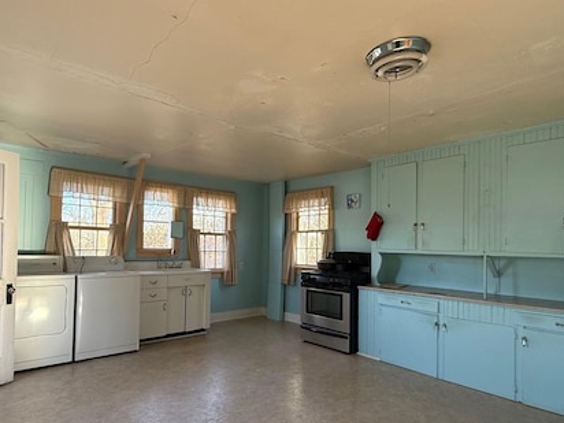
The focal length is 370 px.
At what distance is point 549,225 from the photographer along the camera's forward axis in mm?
3547

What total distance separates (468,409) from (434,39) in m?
2.83

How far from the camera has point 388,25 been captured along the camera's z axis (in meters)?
2.05

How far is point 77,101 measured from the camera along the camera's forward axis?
2.96 meters

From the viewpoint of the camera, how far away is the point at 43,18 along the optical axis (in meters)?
1.89

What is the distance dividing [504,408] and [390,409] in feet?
3.21

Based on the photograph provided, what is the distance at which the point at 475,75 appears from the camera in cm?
265

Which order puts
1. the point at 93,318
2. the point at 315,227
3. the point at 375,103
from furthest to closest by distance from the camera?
the point at 315,227 > the point at 93,318 > the point at 375,103

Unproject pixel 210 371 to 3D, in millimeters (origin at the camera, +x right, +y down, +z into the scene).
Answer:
(-765, 1683, 3726)

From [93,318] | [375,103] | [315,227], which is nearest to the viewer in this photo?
[375,103]

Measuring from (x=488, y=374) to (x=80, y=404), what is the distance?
3.62 metres

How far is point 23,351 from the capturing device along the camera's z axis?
11.4ft

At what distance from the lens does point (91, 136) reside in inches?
153

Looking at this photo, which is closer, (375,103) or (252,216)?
(375,103)

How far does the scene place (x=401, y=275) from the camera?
194 inches

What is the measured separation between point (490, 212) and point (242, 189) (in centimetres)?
395

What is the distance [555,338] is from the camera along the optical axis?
3212 mm

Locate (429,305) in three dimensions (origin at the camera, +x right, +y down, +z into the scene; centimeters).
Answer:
(152, 101, 400)

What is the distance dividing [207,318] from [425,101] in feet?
13.2

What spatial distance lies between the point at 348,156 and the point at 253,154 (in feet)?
3.96

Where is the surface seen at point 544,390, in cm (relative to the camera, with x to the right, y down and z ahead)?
(217, 151, 322)

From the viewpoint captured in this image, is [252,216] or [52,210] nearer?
[52,210]

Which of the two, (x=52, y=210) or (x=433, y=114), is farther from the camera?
(x=52, y=210)
